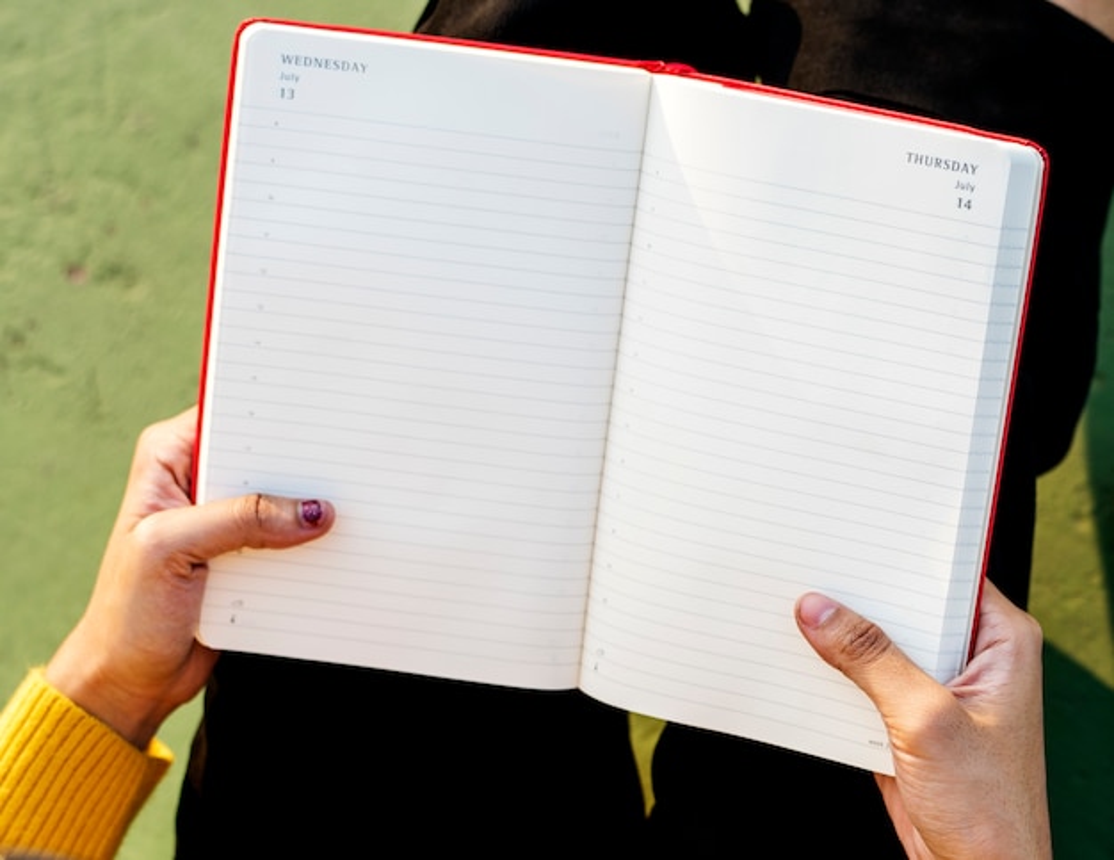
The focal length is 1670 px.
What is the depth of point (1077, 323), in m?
0.66
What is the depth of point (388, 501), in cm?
56.7
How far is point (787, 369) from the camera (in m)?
0.55
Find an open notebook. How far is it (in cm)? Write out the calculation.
Pixel: (609, 371)
Endpoints: (210, 292), (1000, 456)
Size in pixels = √((1000 - 210)² + (456 - 292)²) = 807 px
Real size ≈ 26.9 cm
Depth = focal length · real size / size in pixels = 1670 · 26.9 / 807 = 55.7 cm
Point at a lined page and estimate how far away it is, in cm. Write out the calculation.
Pixel: (801, 408)
Endpoints: (742, 734), (860, 114)
Size in pixels = √((860 - 742)² + (734 - 114)²) = 631 px
Real size ≈ 20.9 cm
Depth = focal length · real size / size in pixels = 1670 · 20.9 / 631 = 55.3 cm
